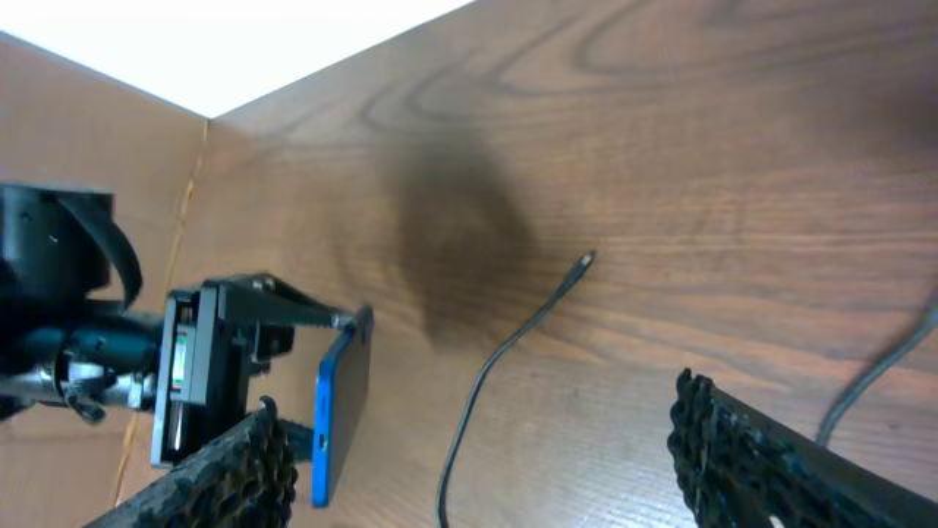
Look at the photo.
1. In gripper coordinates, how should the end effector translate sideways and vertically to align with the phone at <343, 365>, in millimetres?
64 mm left; 81 mm down.
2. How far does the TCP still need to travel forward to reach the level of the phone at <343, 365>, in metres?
Around 0.130 m.
